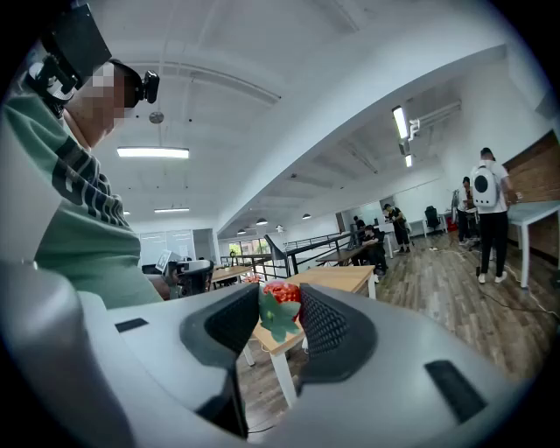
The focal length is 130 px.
point 190,244 distance to camera - 16.2 ft
point 209,131 distance to camera - 7.6 ft
point 244,185 distance to camera - 9.8 ft
